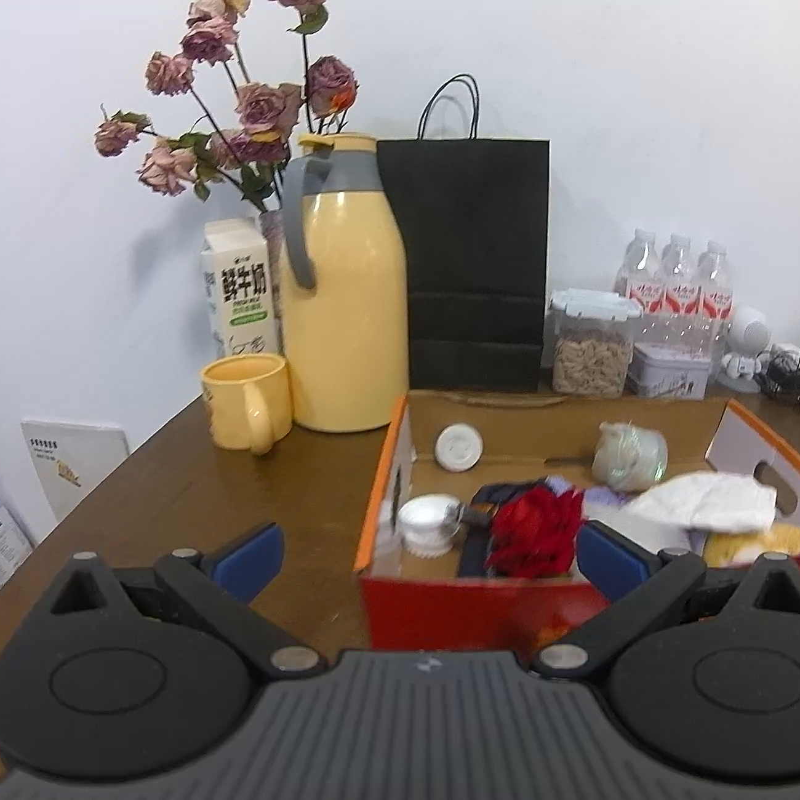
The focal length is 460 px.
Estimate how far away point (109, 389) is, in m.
0.783
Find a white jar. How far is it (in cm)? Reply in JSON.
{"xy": [424, 527], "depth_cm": 29.9}
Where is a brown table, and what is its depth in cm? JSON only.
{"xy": [200, 492], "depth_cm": 37.5}
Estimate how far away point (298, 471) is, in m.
0.412
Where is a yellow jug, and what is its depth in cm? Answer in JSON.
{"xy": [341, 308], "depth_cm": 43.2}
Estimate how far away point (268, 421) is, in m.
0.404
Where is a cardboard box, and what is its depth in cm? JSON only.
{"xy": [477, 599], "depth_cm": 19.6}
